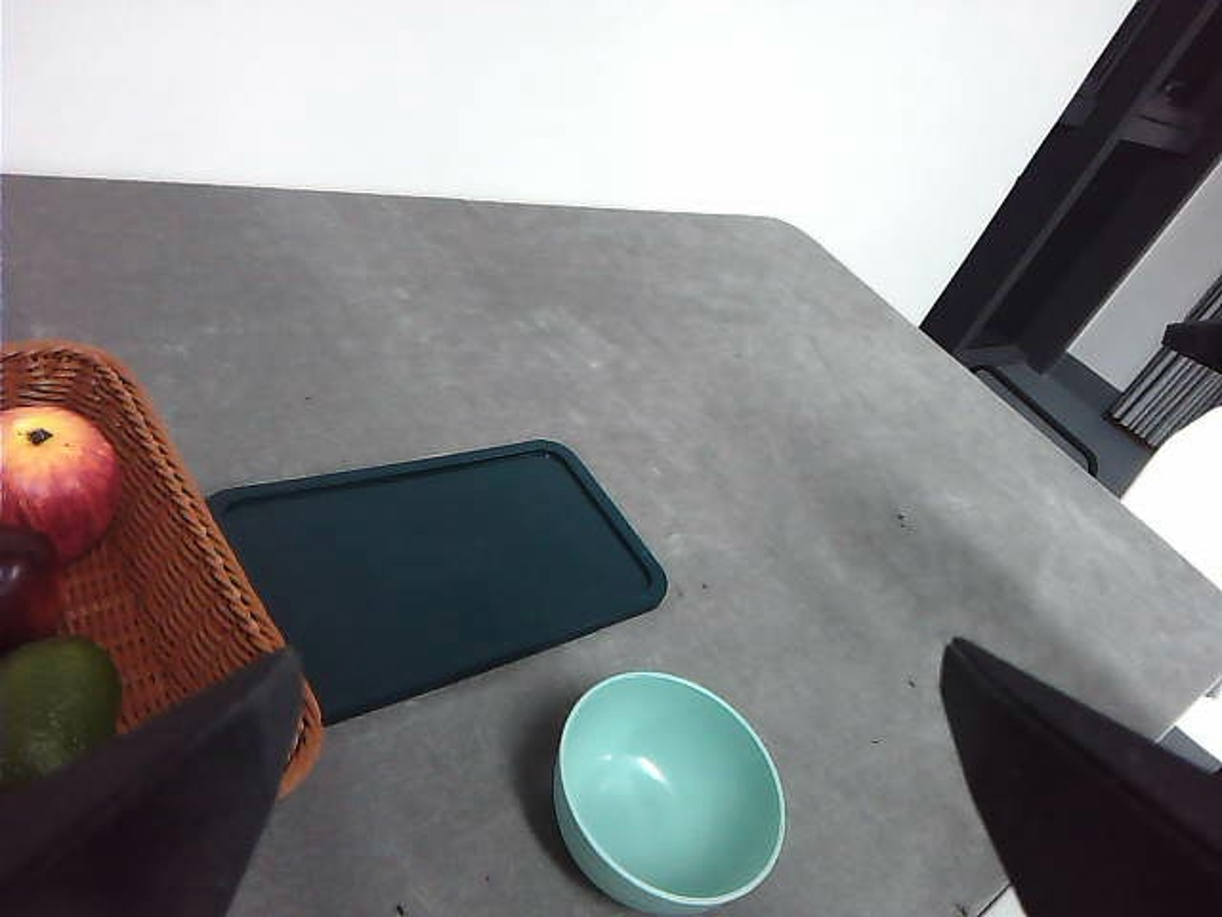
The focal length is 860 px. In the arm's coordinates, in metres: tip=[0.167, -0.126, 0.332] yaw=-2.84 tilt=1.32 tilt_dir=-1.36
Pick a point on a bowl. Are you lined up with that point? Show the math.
Bowl: pixel (669, 791)
Going straight down, the gripper lands: below the picture
Gap right in the picture ≈ 0.127 m
Gap up in the picture ≈ 0.194 m
Picture right, in the arm's axes = (cos(yaw), sin(yaw)) = (cos(-2.84), sin(-2.84)) = (-0.955, -0.297)
Picture up, in the arm's axes = (-sin(yaw), cos(yaw)) = (0.297, -0.955)
Move = gap right * picture right + gap up * picture up = 0.127 * (-0.955, -0.297) + 0.194 * (0.297, -0.955) = (-0.064, -0.223) m
New position = tip + move = (0.167, -0.126) + (-0.064, -0.223) = (0.103, -0.349) m
Distance to move = sqrt((-0.064)^2 + (-0.223)^2) = 0.232 m
Lined up (within 0.02 m)? 0.232 >= 0.02, so no
